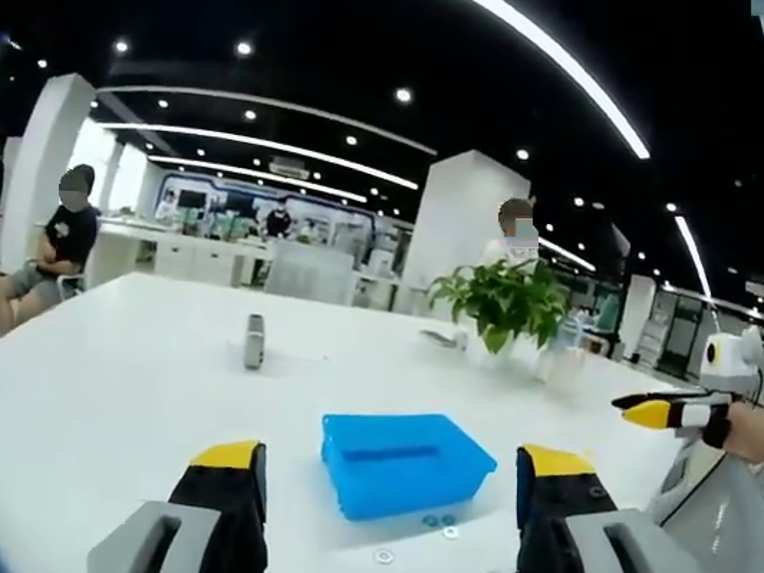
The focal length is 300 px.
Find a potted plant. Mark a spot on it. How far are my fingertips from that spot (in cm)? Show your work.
Where the fingertips would meet: at (402, 441), depth ~ 11.6 cm
Potted plant: at (513, 300), depth ~ 71.7 cm
Forward = object depth - fingertip depth = 71.7 - 11.6 = 60.1 cm
Right of the fingertips ~ 29.6 cm
Down from the fingertips ~ -5.6 cm
Distance = sqrt(forward**2 + right**2 + down**2) = sqrt(60.1**2 + 29.6**2 + (-5.6)**2) = 67.2 cm
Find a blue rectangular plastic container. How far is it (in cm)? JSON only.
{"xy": [392, 464], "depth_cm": 32.5}
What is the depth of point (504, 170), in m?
3.121
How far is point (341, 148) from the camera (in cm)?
442.6
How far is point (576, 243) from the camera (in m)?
4.627
